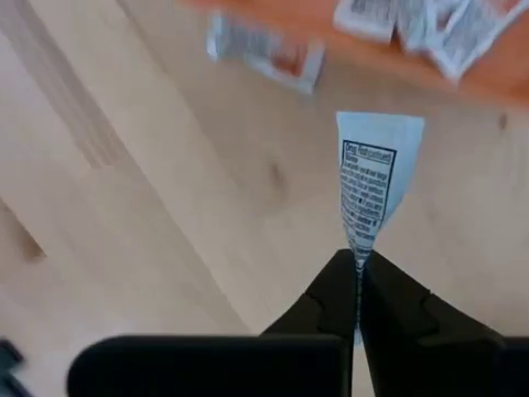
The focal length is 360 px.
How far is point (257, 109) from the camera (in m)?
0.199
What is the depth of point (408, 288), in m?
0.076
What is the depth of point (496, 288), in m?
0.223
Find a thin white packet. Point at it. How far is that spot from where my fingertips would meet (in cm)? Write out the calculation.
Where the fingertips would meet: pixel (352, 260), depth: about 10.9 cm
Thin white packet: pixel (288, 60), depth: about 19.0 cm
Ahead = object depth - fingertip depth = 19.0 - 10.9 = 8.1 cm
Right of the fingertips: about -2.6 cm
Down from the fingertips: about -9.3 cm
Straight-line distance = sqrt(ahead^2 + right^2 + down^2) = sqrt(8.1^2 + (-2.6)^2 + (-9.3)^2) = 12.6 cm
